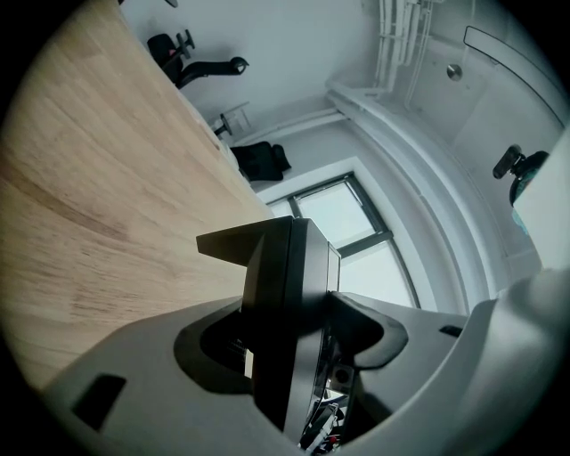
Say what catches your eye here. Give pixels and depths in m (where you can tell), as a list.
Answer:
- telephone (290,294): 0.069 m
- table (80,179)

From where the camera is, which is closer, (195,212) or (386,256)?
(195,212)

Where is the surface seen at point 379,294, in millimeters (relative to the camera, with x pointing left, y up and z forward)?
(-968, -713, 1198)

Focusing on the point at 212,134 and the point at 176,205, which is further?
the point at 212,134

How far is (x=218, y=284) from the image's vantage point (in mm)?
198

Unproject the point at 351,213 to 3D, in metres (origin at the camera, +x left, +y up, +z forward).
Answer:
(-0.745, 0.176, 1.531)

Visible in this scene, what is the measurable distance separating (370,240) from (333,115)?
166.9 centimetres

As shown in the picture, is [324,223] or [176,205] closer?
[176,205]

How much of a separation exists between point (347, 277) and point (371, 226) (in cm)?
64.3

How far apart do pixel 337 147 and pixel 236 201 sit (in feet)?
5.38

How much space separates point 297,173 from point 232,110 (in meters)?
1.26

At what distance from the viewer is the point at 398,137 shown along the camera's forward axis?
95.7 centimetres

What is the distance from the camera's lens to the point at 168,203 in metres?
0.15

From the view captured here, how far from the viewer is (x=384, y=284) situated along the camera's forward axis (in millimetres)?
1216

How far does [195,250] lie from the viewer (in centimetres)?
17.7

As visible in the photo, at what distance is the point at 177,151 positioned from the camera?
18.9cm

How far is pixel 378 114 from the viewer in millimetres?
944

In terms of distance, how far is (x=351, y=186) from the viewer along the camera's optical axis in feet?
5.25
